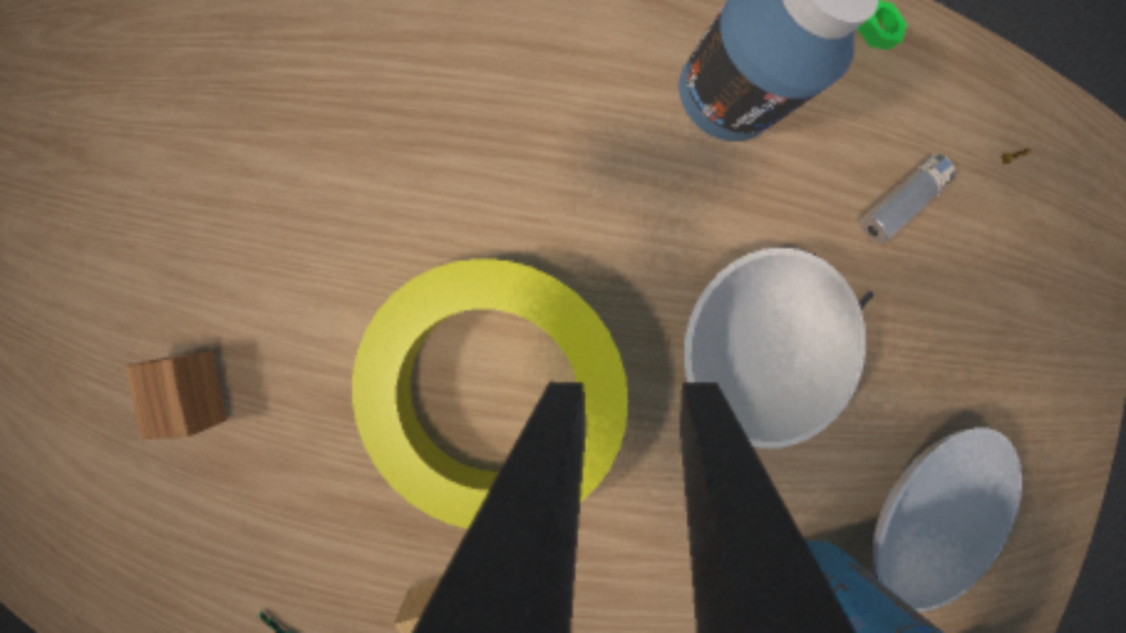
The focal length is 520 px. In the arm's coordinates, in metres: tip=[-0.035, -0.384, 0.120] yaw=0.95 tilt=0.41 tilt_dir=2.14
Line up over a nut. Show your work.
Nut: at (889, 23)
Going straight down, the gripper lands at: (591, 347)
Gap right in the picture ≈ 0.171 m
Gap up in the picture ≈ 0.177 m
Picture right, in the arm's axes = (cos(yaw), sin(yaw)) = (cos(0.95), sin(0.95)) = (0.582, 0.813)
Picture up, in the arm's axes = (-sin(yaw), cos(yaw)) = (-0.813, 0.582)
Move = gap right · picture right + gap up · picture up = 0.171 · (0.582, 0.813) + 0.177 · (-0.813, 0.582) = (-0.044, 0.242) m
Goal = tip + move = (-0.035, -0.384) + (-0.044, 0.242) = (-0.079, -0.142) m
Distance to move = √((-0.044)² + 0.242²) = 0.246 m
Lined up to begin with (within 0.02 m)? 0.246 ≥ 0.02, so no
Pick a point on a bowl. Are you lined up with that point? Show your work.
Bowl: at (780, 343)
Going straight down, the gripper lands at: (591, 347)
Gap right in the picture ≈ 0.091 m
Gap up in the picture ≈ -0.003 m
Picture right, in the arm's axes = (cos(yaw), sin(yaw)) = (cos(0.95), sin(0.95)) = (0.582, 0.813)
Picture up, in the arm's axes = (-sin(yaw), cos(yaw)) = (-0.813, 0.582)
Move = gap right · picture right + gap up · picture up = 0.091 · (0.582, 0.813) + (-0.003) · (-0.813, 0.582) = (0.055, 0.072) m
Goal = tip + move = (-0.035, -0.384) + (0.055, 0.072) = (0.020, -0.312) m
Distance to move = √(0.055² + 0.072²) = 0.091 m
Lined up (within 0.02 m)? 0.091 ≥ 0.02, so no
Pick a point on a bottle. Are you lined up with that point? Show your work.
Bottle: at (777, 43)
Going straight down, the gripper lands at: (591, 347)
Gap right in the picture ≈ 0.055 m
Gap up in the picture ≈ 0.105 m
Picture right, in the arm's axes = (cos(yaw), sin(yaw)) = (cos(0.95), sin(0.95)) = (0.582, 0.813)
Picture up, in the arm's axes = (-sin(yaw), cos(yaw)) = (-0.813, 0.582)
Move = gap right · picture right + gap up · picture up = 0.055 · (0.582, 0.813) + 0.105 · (-0.813, 0.582) = (-0.053, 0.106) m
Goal = tip + move = (-0.035, -0.384) + (-0.053, 0.106) = (-0.088, -0.278) m
Distance to move = √((-0.053)² + 0.106²) = 0.119 m
Lined up (within 0.02 m)? 0.119 ≥ 0.02, so no
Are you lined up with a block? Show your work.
Block: at (177, 395)
Going straight down, the gripper lands at: (591, 347)
Gap right in the picture ≈ -0.189 m
Gap up in the picture ≈ -0.026 m
Picture right, in the arm's axes = (cos(yaw), sin(yaw)) = (cos(0.95), sin(0.95)) = (0.582, 0.813)
Picture up, in the arm's axes = (-sin(yaw), cos(yaw)) = (-0.813, 0.582)
Move = gap right · picture right + gap up · picture up = -0.189 · (0.582, 0.813) + (-0.026) · (-0.813, 0.582) = (-0.089, -0.169) m
Goal = tip + move = (-0.035, -0.384) + (-0.089, -0.169) = (-0.124, -0.553) m
Distance to move = √((-0.089)² + (-0.169)²) = 0.191 m
Lined up (within 0.02 m)? 0.191 ≥ 0.02, so no
